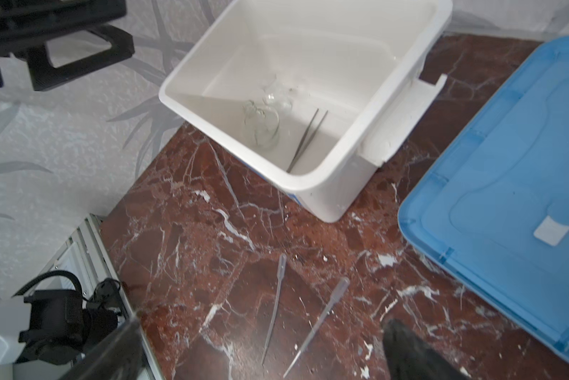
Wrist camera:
Input: A lid slides in horizontally and hides the blue lid at 503,213 only after hiding the white handle at 390,131. From which side of the image does it enter: right or left?
Output: left
Input: If this photo were flipped upside down, would the white handle at 390,131 appear above the blue lid at 503,213?
Output: no
Input: If you edit the photo so the white handle at 390,131 and the blue lid at 503,213 trade places, would the blue lid at 503,213 then be on the left or right of the white handle at 390,131?
Output: left
